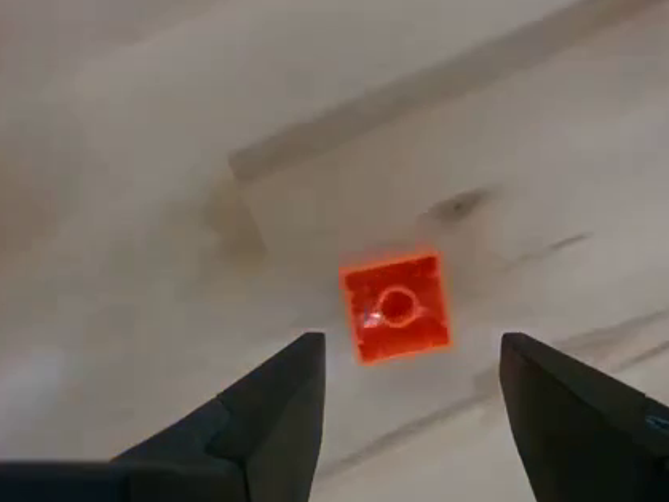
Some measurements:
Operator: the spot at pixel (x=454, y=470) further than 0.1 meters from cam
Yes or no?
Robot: Yes.
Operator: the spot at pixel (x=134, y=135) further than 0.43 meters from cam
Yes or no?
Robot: No.
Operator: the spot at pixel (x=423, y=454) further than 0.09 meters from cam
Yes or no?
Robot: Yes.
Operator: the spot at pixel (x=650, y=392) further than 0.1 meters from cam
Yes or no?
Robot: Yes.
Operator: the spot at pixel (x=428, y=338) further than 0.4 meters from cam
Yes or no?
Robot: No.
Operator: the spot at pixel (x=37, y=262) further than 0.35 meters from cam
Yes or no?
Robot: No.
